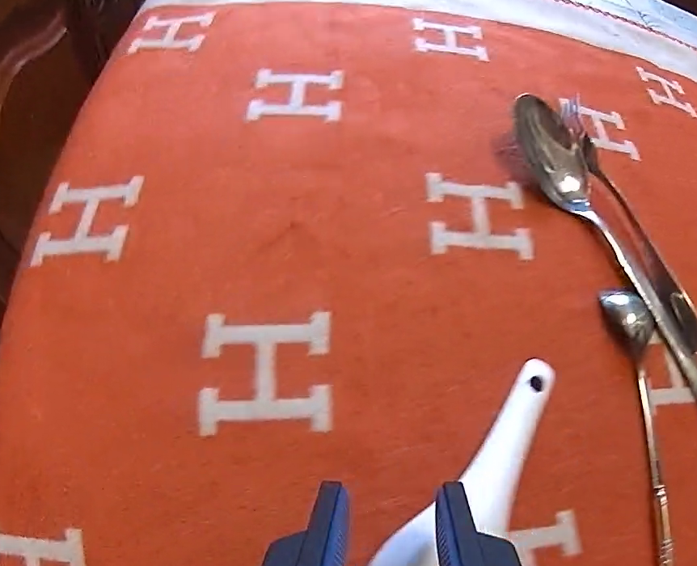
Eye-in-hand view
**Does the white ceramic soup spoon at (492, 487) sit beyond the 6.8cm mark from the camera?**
yes

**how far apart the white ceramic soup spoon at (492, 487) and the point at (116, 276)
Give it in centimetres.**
The distance separating the white ceramic soup spoon at (492, 487) and the point at (116, 276) is roughly 17.7cm.

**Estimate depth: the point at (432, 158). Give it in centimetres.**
Relative to the camera, the point at (432, 158) sits at a depth of 24.9cm.

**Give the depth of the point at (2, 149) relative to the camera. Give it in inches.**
The estimated depth of the point at (2, 149) from the camera is 13.2in.

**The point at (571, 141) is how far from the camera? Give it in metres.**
The camera sees the point at (571, 141) at a depth of 0.243m.

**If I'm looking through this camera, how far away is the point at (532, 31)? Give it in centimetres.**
In this image, the depth of the point at (532, 31) is roughly 33.8cm.

